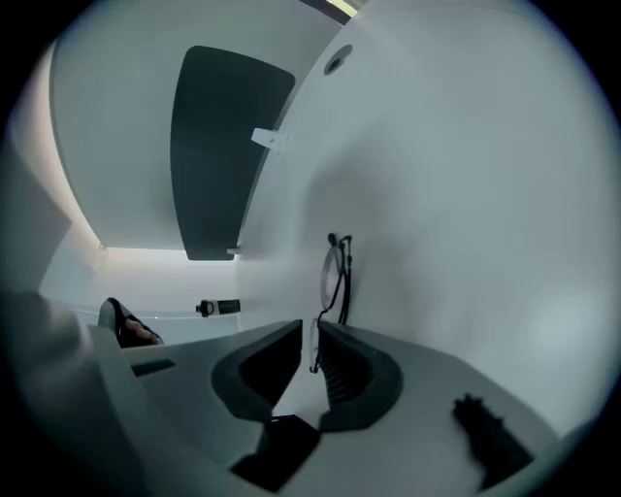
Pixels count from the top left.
| pixel column 284, row 266 vs pixel column 336, row 205 nearer | pixel column 336, row 205 |
| pixel column 338, row 241 → pixel column 384, row 199 length (mm) | 58 |
| nearest to cam (pixel column 204, row 157|pixel column 338, row 241) | pixel column 338, row 241 |
| pixel column 236, row 144 depth from viewpoint (mm) | 293 |
| depth of pixel column 276, row 295 (mm) | 268 |
| measured depth of pixel column 384, row 199 (mm) | 102 |
| dist pixel column 204, row 157 to pixel column 336, row 205 (mm) | 383 |
